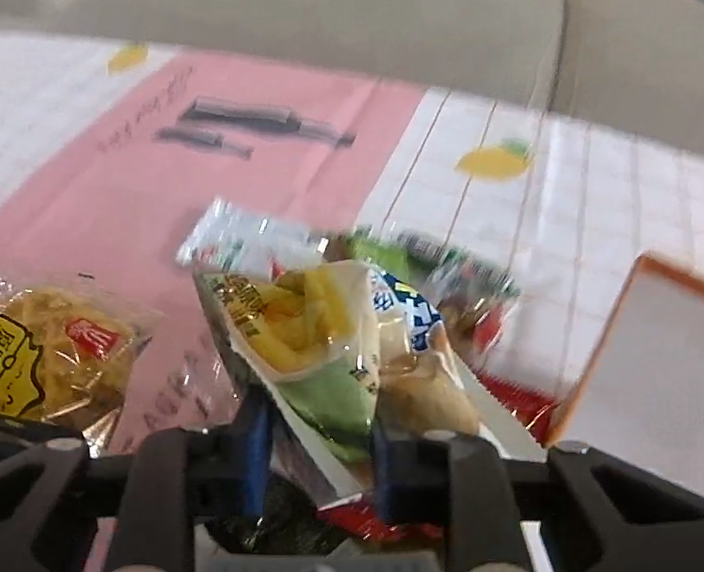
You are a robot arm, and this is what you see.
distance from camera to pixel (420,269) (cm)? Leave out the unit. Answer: 39.4
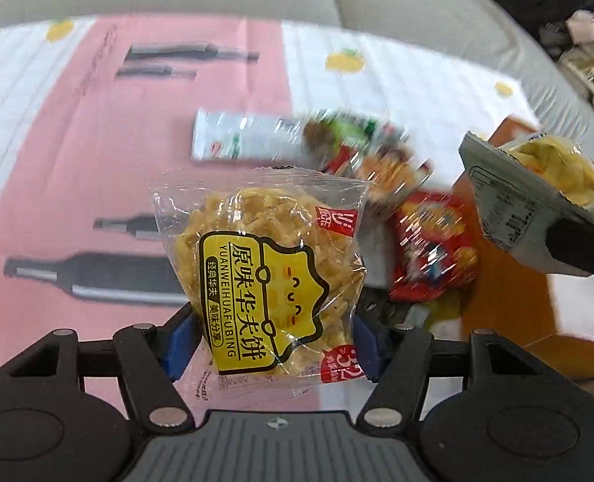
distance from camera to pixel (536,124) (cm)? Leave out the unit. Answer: 53.7
